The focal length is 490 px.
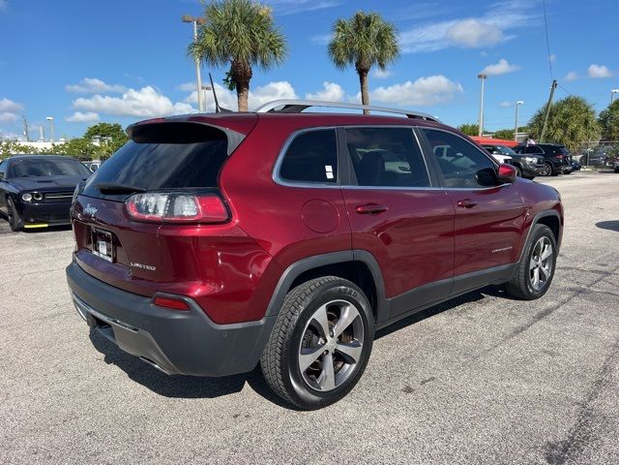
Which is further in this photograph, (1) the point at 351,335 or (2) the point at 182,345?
(1) the point at 351,335

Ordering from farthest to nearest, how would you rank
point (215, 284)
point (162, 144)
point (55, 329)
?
point (55, 329) → point (162, 144) → point (215, 284)

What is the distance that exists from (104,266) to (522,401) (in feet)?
8.82

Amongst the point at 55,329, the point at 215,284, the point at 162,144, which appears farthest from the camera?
the point at 55,329

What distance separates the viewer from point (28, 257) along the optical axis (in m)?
7.17

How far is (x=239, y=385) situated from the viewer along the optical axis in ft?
10.7

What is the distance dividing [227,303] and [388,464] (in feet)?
3.74

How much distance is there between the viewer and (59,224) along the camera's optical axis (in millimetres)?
9203

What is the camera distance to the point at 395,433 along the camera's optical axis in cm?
269

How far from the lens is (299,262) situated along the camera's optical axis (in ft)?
8.87

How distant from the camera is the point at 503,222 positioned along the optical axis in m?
4.26

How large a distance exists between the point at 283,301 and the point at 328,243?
0.42m

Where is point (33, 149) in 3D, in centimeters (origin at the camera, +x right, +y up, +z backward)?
(-2044, 612, -3606)

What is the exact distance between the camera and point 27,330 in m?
4.26

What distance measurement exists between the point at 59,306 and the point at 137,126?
2.63 meters

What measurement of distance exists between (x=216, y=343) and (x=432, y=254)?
1.78m

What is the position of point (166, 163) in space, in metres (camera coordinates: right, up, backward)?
(-0.82, 0.40, -2.80)

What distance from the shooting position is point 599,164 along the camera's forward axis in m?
36.5

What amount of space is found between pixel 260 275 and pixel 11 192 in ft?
27.9

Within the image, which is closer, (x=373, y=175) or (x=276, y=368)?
(x=276, y=368)

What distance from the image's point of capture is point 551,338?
3.97m

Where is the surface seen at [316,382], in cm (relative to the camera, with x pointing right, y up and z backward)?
(4, -89, -292)

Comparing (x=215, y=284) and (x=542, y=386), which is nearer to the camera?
(x=215, y=284)
